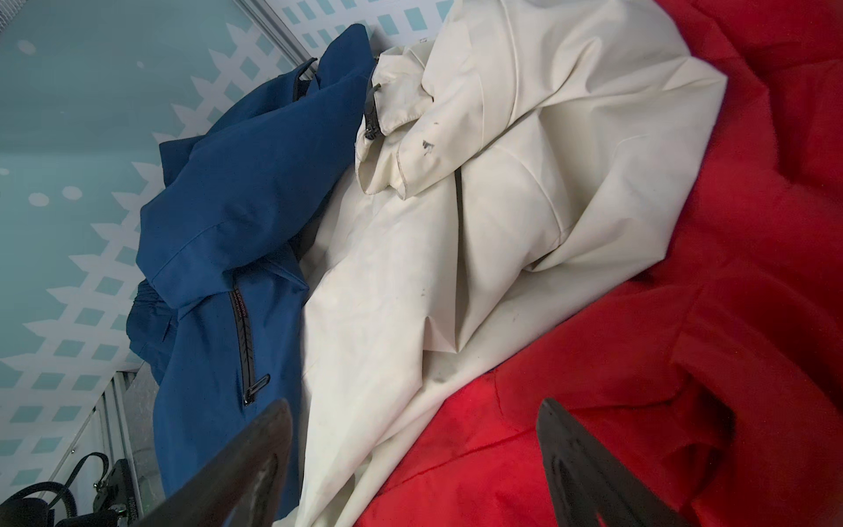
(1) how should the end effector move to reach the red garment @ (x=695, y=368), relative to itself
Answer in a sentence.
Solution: The arm brings its fingertips to the red garment by translating the gripper 10.2cm right, 0.5cm up and 1.8cm forward.
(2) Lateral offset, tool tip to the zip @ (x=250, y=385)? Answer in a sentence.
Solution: The left/right gap between the gripper fingers and the zip @ (x=250, y=385) measures 15.8cm left.
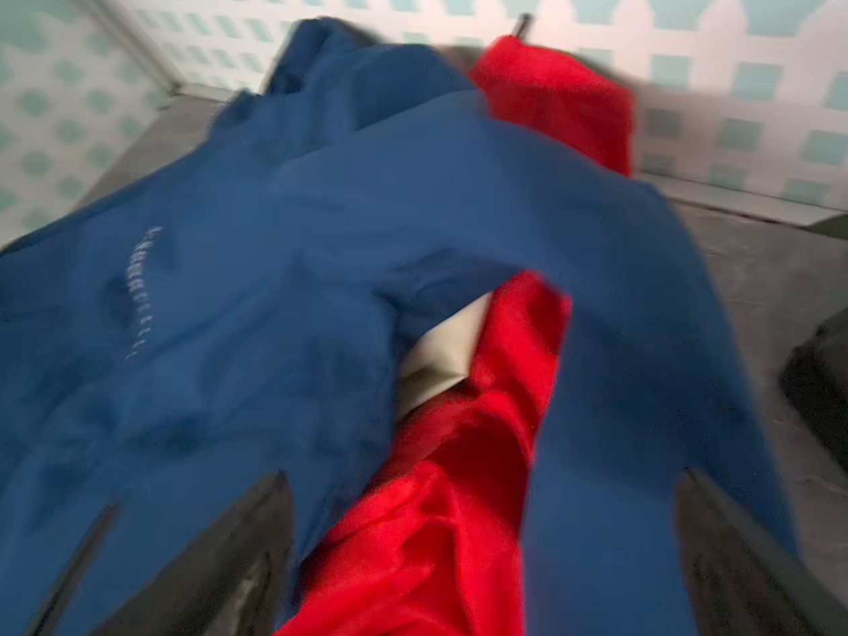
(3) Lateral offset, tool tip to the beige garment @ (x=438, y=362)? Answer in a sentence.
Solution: The left/right gap between the gripper fingers and the beige garment measures 3.0cm left.
